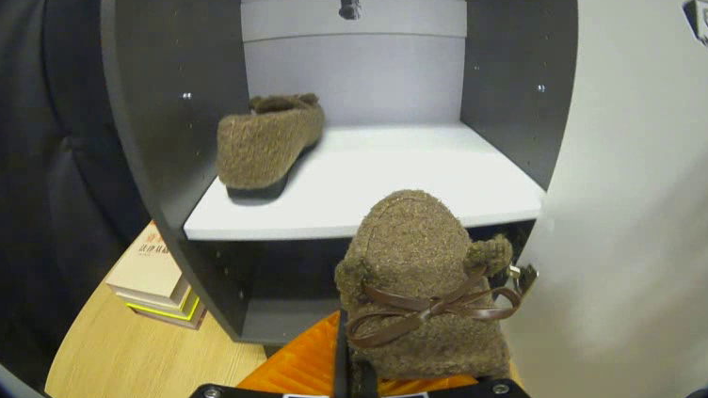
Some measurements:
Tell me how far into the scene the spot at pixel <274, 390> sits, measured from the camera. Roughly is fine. Roughly 8 centimetres from the viewpoint.
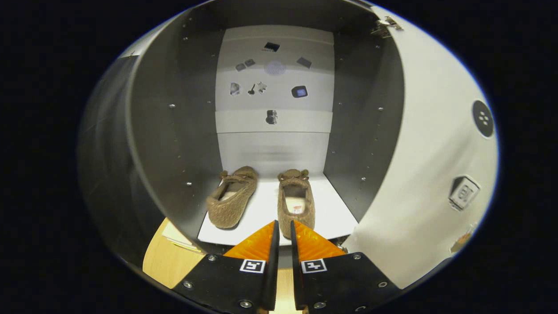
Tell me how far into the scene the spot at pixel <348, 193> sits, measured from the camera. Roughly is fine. Roughly 31 centimetres from the viewpoint.
